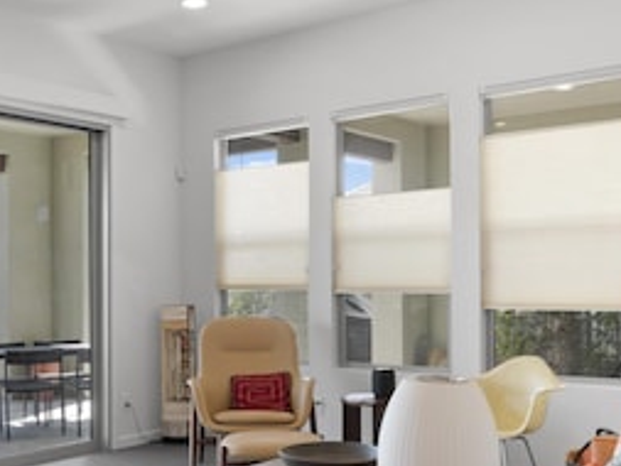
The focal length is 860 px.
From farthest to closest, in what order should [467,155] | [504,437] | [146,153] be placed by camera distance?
[146,153]
[467,155]
[504,437]

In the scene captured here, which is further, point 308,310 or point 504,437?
point 308,310

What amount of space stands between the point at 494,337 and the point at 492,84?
5.14 ft

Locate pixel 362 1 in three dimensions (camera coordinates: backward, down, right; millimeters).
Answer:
(-5792, -1501, 315)

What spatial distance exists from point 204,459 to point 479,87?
10.1 feet

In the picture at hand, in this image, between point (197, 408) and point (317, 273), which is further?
point (317, 273)

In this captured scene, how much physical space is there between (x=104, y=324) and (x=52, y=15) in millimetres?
2252

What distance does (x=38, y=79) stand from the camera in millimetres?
5784

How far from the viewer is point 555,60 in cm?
533

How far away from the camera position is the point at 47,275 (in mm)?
6057

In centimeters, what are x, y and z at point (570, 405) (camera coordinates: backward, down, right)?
(-519, 102, 150)

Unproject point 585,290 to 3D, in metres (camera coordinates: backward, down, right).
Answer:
(-5.20, 0.34, 1.57)

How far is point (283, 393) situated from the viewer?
5.26 m

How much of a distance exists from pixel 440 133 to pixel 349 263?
1097 mm

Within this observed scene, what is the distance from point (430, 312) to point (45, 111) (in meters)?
2.98

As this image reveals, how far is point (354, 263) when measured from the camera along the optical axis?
20.1 feet

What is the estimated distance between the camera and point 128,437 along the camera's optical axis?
6.44 meters

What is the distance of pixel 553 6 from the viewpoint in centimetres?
534

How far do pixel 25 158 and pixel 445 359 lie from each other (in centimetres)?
321

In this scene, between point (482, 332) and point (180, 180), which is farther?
point (180, 180)

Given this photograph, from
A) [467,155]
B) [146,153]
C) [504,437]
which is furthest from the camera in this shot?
[146,153]

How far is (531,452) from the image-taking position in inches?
199

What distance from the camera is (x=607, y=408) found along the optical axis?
200 inches
